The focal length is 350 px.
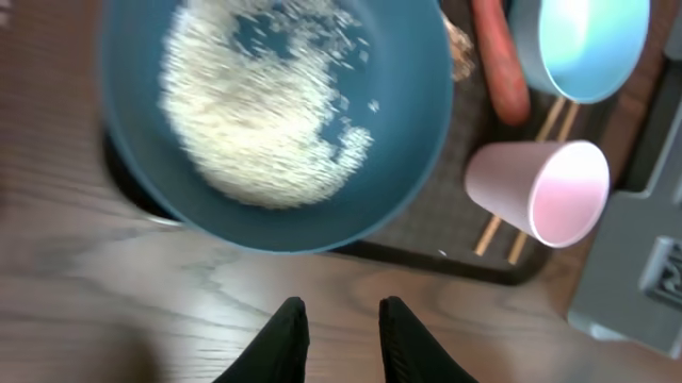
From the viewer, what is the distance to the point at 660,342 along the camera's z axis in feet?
1.10

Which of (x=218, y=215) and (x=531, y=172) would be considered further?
(x=531, y=172)

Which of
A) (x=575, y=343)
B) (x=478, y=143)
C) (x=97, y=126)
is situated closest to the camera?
(x=97, y=126)

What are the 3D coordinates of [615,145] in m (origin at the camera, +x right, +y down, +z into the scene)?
(0.297, -0.051, 0.375)

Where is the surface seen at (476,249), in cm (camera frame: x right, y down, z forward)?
(12.8, 5.6, 33.3)

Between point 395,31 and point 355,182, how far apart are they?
0.361 ft

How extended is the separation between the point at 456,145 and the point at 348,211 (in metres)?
0.12

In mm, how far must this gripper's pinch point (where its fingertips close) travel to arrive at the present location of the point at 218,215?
141

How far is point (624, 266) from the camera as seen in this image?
368 millimetres

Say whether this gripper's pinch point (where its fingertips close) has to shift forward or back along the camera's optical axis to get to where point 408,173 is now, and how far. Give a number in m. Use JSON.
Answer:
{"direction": "forward", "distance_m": 0.149}

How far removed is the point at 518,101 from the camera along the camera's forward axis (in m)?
0.28

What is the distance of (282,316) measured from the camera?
7.9 centimetres

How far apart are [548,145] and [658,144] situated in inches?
8.84

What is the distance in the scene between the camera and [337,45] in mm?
241

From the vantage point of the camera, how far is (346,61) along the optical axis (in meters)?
0.25

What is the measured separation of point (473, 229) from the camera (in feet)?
1.08

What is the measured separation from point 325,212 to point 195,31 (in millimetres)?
141

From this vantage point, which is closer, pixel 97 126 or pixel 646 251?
pixel 97 126

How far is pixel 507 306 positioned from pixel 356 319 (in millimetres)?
181

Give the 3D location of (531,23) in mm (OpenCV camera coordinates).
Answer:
(139, -125, 255)

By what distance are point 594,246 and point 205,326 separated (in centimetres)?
42.0

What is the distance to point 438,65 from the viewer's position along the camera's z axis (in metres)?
0.23

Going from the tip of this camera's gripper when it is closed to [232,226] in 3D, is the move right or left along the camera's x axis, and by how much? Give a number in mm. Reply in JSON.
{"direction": "left", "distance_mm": 67}

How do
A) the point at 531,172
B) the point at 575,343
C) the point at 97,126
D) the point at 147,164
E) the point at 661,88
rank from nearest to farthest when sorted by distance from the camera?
the point at 147,164
the point at 97,126
the point at 531,172
the point at 661,88
the point at 575,343

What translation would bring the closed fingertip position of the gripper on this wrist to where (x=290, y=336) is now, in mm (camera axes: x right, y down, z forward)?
(-10, -4, -24)

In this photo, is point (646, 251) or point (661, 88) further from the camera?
point (661, 88)

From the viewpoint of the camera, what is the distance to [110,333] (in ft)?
0.79
